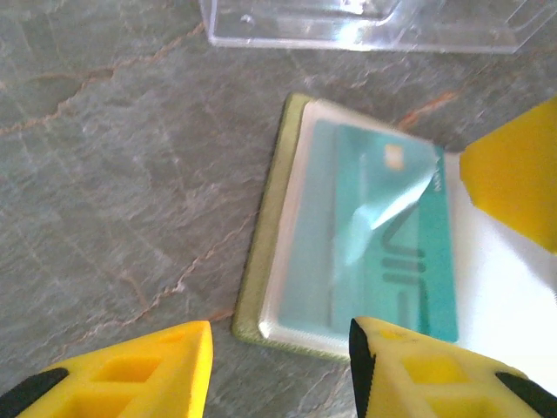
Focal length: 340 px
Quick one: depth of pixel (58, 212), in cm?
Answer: 11.4 cm
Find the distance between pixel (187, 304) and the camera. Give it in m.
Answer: 0.118 m
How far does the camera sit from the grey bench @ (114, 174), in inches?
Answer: 4.8 in
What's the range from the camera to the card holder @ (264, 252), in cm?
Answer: 13.0 cm
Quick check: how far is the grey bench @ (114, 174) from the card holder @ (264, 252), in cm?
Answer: 6.1 cm
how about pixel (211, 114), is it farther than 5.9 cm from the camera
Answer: Yes
